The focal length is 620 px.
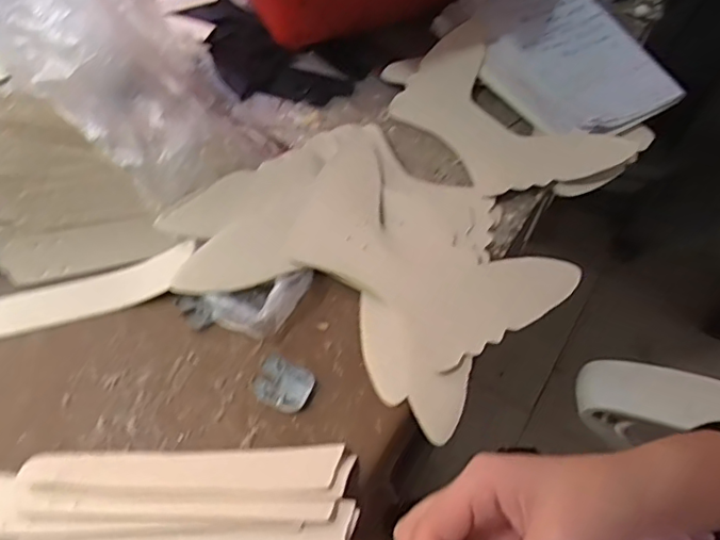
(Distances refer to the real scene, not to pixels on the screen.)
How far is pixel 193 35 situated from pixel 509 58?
1.026 feet

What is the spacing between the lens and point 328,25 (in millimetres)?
619

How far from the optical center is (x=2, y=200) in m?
0.45

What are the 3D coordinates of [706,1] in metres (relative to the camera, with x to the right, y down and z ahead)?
(0.511, -0.396, 0.910)

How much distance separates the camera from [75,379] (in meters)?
0.42

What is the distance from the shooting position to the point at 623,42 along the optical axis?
0.63m

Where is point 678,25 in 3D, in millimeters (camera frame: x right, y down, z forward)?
(491, -377, 950)

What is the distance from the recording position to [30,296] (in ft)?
1.48

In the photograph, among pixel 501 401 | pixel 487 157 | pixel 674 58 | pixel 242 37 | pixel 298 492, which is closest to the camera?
pixel 298 492

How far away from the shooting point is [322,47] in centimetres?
64.1

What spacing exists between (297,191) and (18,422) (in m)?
0.25

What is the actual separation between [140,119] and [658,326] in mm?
1159

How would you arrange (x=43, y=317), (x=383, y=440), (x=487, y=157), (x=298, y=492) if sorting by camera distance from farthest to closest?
(x=487, y=157), (x=43, y=317), (x=383, y=440), (x=298, y=492)

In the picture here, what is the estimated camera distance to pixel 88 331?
0.44m

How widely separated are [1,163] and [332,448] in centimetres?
30.2

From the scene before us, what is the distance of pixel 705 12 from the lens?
3.071ft

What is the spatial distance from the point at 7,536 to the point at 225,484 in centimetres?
12.0

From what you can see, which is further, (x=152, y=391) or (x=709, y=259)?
(x=709, y=259)

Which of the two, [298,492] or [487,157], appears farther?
[487,157]

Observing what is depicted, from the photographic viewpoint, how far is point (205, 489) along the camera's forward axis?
1.197 feet

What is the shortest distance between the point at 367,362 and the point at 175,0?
474 mm

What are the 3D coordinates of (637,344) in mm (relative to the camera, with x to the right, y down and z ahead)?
(574, 154, 1293)
